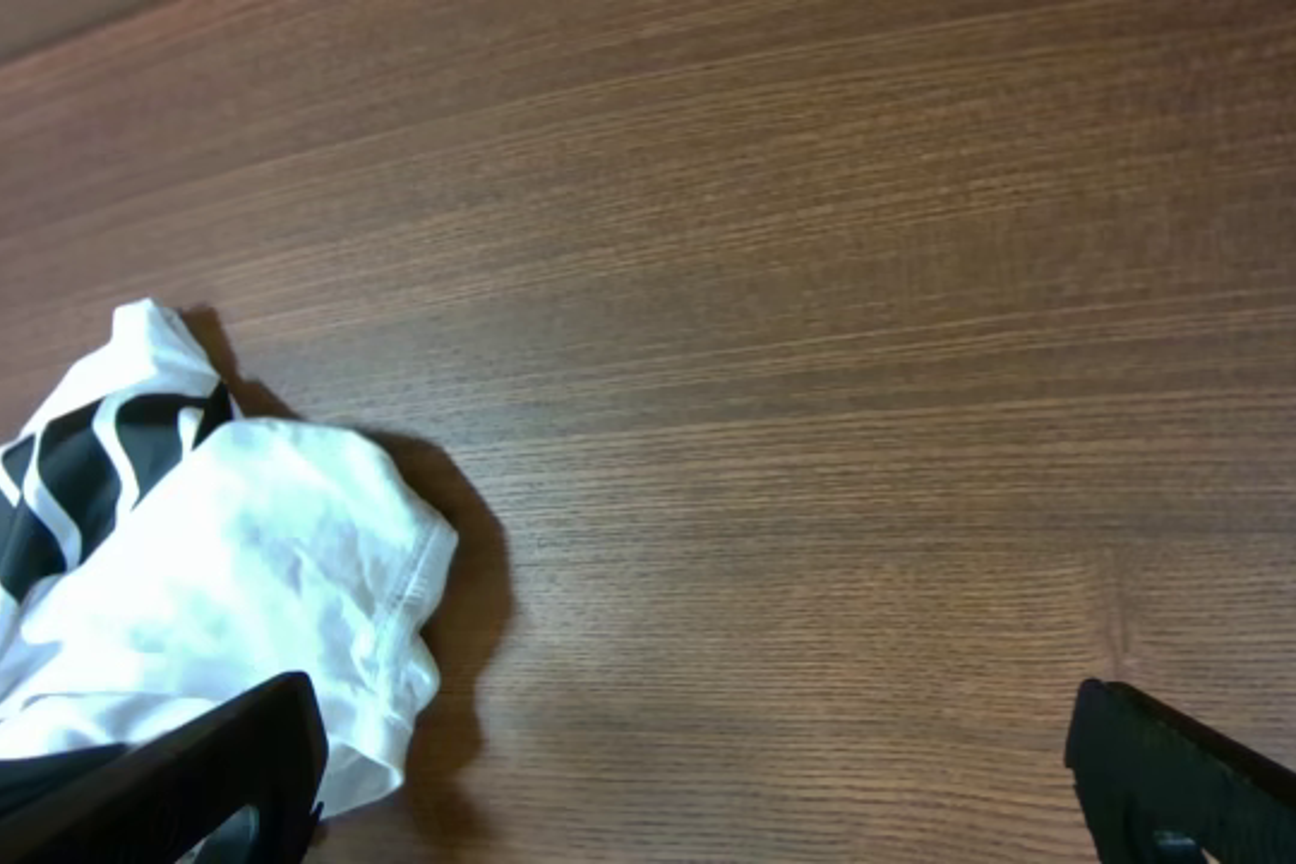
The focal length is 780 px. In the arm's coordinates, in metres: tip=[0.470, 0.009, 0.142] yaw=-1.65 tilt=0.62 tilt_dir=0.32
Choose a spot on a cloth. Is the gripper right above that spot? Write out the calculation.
Cloth: pixel (205, 550)
Going straight down, the gripper lands at: (845, 610)
Offset right in the picture ≈ -0.206 m
Offset up in the picture ≈ 0.016 m
Picture right, in the arm's axes = (cos(yaw), sin(yaw)) = (cos(-1.65), sin(-1.65)) = (-0.079, -0.997)
Picture up, in the arm's axes = (-sin(yaw), cos(yaw)) = (0.997, -0.079)
Move = offset right × picture right + offset up × picture up = -0.206 × (-0.079, -0.997) + 0.016 × (0.997, -0.079) = (0.032, 0.204) m
Goal = tip + move = (0.470, 0.009) + (0.032, 0.204) = (0.502, 0.213) m
Distance to move = √(0.032² + 0.204²) = 0.206 m
Lined up (within 0.02 m)? 0.206 ≥ 0.02, so no
